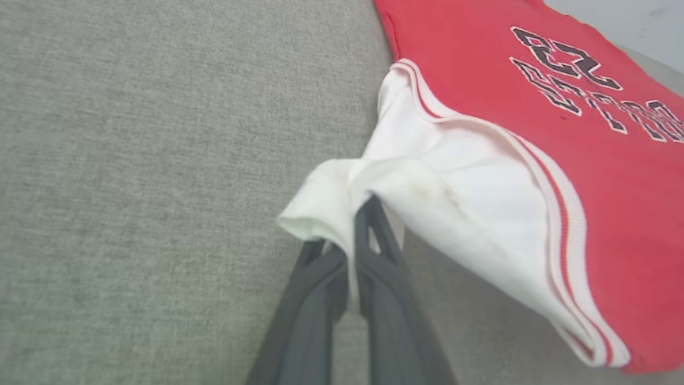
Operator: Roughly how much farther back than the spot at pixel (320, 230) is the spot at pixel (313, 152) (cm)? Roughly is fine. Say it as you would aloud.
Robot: nine centimetres
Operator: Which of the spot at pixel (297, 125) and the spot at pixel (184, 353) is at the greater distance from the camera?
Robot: the spot at pixel (297, 125)
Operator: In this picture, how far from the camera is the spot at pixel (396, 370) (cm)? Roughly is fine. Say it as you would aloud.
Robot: six centimetres
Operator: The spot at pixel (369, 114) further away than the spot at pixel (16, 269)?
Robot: yep
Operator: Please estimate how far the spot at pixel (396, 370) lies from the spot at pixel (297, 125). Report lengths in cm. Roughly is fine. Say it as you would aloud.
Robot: thirteen centimetres
